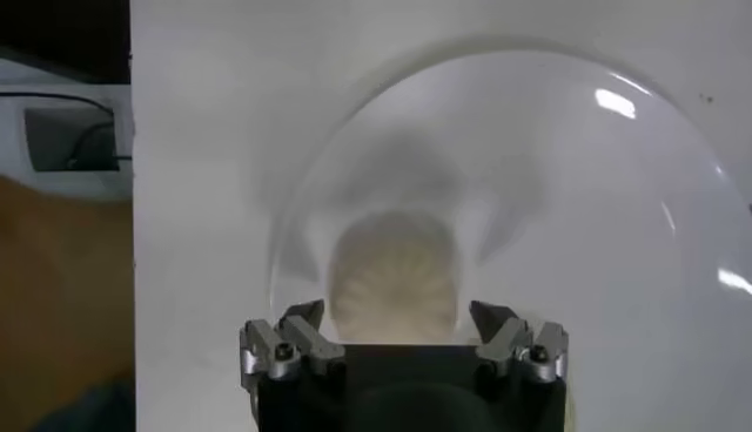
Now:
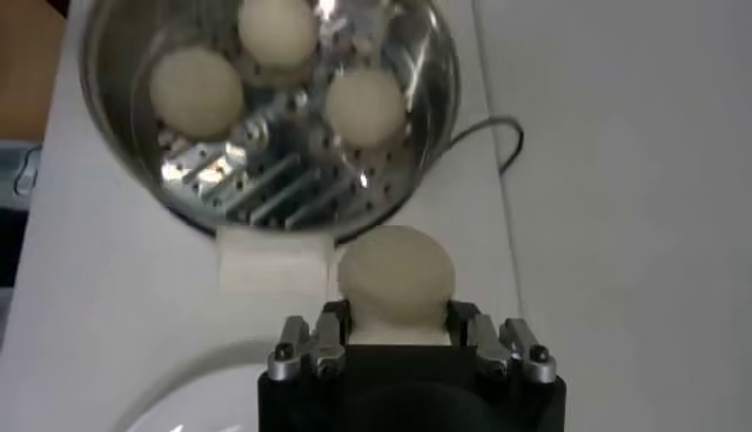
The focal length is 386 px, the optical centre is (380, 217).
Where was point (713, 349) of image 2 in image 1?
out of view
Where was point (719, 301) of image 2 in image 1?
out of view
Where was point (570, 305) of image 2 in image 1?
out of view
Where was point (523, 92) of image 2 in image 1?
out of view
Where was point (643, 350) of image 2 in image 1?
out of view
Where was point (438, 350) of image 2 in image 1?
on the gripper
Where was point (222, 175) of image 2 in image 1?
out of view
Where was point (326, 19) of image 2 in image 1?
out of view
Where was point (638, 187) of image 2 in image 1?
out of view
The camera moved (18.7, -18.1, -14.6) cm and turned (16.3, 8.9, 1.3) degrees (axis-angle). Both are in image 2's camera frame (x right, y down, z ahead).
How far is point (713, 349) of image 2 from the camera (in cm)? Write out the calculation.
Same point in image 1: out of view, so can't triangulate
Estimated depth ≈ 54.4 cm
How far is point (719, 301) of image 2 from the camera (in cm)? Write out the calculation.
Same point in image 1: out of view, so can't triangulate
Estimated depth ≈ 56.8 cm
